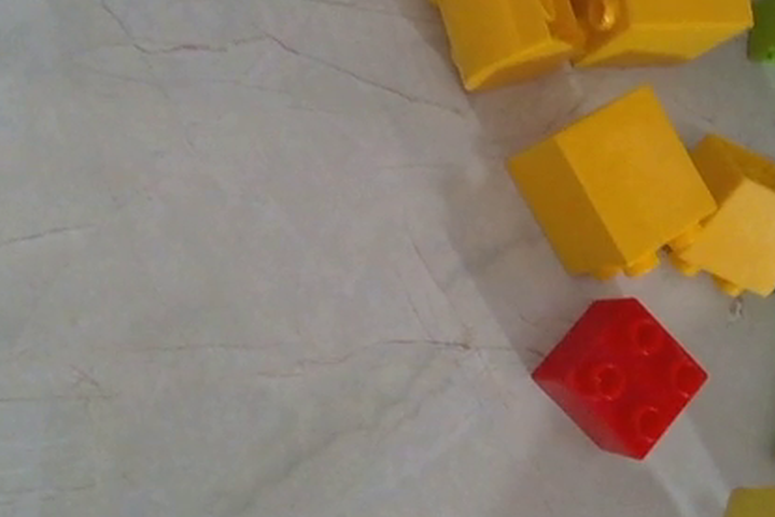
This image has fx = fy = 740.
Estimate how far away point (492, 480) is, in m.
0.204
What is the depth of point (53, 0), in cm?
19.4
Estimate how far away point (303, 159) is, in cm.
20.3
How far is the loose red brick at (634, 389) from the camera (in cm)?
19.3
